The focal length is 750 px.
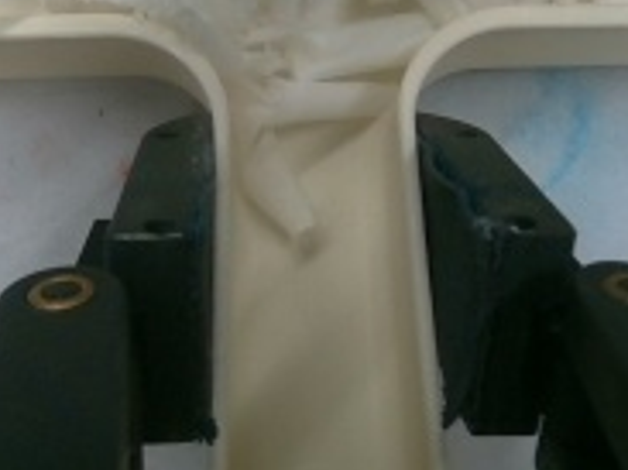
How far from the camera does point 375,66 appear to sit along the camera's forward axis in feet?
0.314

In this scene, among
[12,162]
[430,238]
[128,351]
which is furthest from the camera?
[12,162]

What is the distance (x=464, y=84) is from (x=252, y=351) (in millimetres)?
57

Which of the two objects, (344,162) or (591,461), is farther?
(344,162)

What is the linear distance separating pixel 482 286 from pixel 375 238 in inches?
1.14

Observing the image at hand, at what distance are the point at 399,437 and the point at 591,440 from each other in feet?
0.102

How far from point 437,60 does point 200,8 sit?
0.029 meters

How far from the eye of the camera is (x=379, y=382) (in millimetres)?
91

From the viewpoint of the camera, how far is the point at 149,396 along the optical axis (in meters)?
0.066

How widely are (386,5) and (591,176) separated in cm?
4.5

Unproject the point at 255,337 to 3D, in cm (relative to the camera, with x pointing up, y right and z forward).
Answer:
(-1.3, -0.7, 9.3)

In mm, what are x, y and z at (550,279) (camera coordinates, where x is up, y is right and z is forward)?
(-4, 20, 65)

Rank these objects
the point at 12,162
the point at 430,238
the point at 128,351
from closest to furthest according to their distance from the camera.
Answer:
the point at 128,351
the point at 430,238
the point at 12,162

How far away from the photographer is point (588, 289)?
61 millimetres

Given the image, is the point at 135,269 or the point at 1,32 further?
the point at 1,32

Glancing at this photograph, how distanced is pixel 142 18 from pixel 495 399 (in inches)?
2.26

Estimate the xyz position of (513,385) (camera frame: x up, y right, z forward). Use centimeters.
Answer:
(-1.4, 1.8, 7.0)

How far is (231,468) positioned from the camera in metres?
0.087

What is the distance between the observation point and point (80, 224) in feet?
0.378

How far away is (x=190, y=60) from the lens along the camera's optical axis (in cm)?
8.6

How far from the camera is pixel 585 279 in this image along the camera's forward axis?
0.205ft

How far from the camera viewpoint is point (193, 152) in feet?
0.256

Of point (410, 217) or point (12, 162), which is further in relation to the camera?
point (12, 162)
